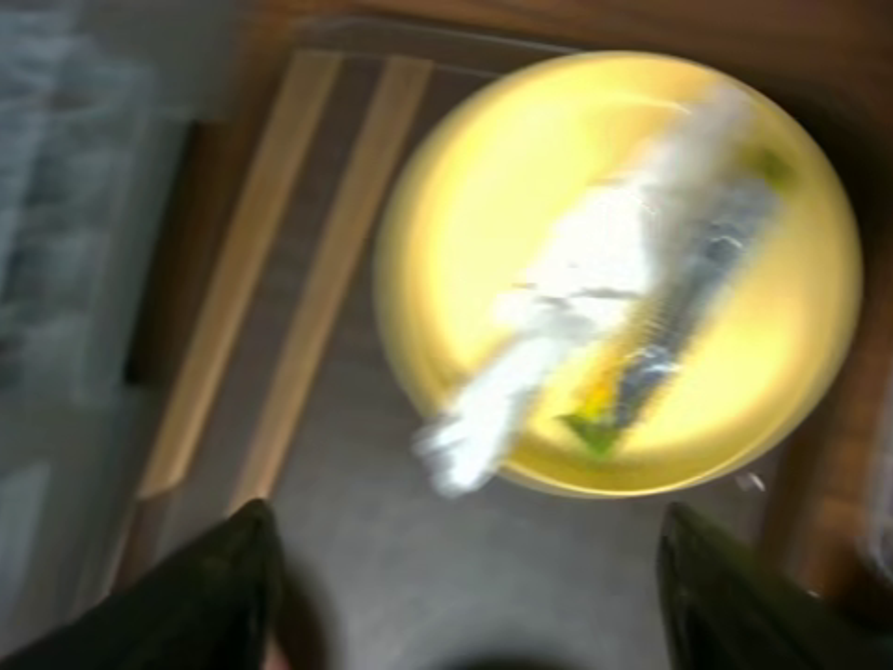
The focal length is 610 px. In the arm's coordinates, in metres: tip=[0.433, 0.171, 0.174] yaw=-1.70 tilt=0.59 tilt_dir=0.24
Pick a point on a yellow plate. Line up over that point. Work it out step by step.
Yellow plate: at (547, 131)
Where the gripper would land: (556, 461)
Offset right in the picture ≈ -0.002 m
Offset up in the picture ≈ 0.146 m
Picture right, in the arm's axes = (cos(yaw), sin(yaw)) = (cos(-1.70), sin(-1.70)) = (-0.129, -0.992)
Picture up, in the arm's axes = (-sin(yaw), cos(yaw)) = (0.992, -0.129)
Move = offset right × picture right + offset up × picture up = -0.002 × (-0.129, -0.992) + 0.146 × (0.992, -0.129) = (0.145, -0.017) m
Target = tip + move = (0.433, 0.171) + (0.145, -0.017) = (0.578, 0.154) m
Distance to move = √(0.145² + (-0.017)²) = 0.146 m
Lined up already (within 0.02 m)? 0.146 ≥ 0.02, so no
